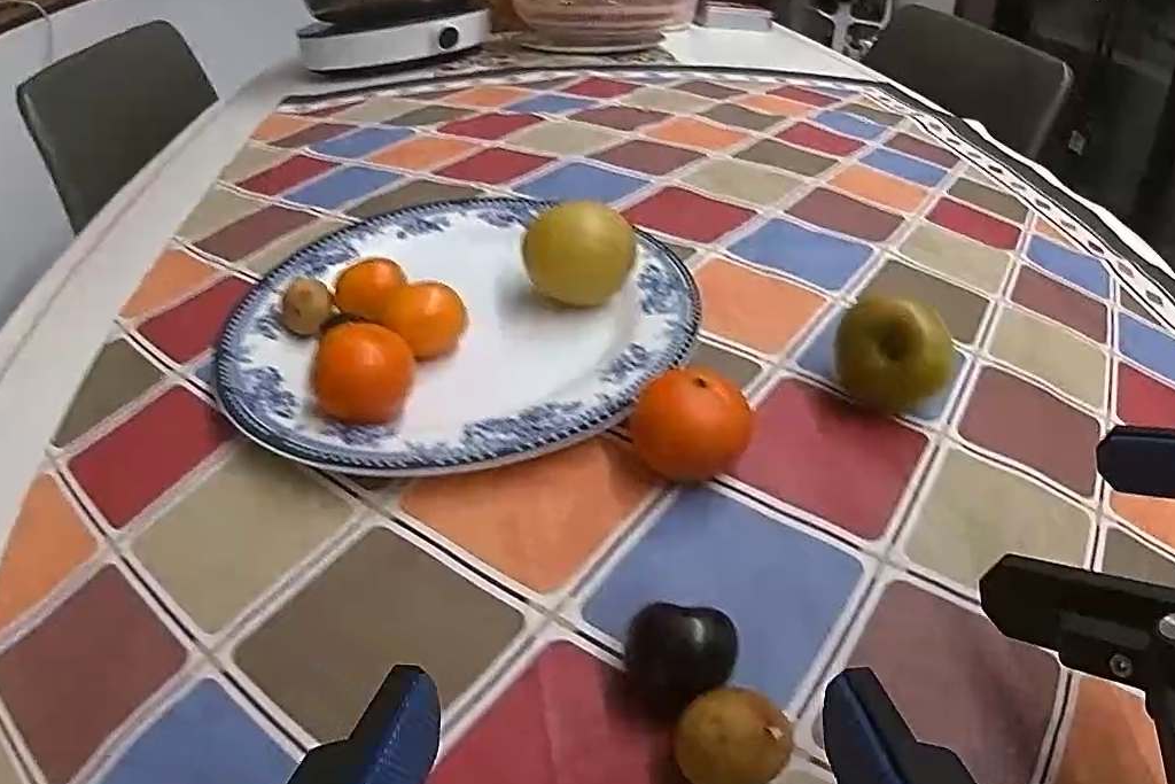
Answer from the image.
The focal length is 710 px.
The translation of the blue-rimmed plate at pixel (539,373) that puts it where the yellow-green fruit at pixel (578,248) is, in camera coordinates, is 1.5 centimetres right, 5.4 centimetres up and 0.4 centimetres forward.
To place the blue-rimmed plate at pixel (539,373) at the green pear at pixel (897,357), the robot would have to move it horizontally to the right in the image.
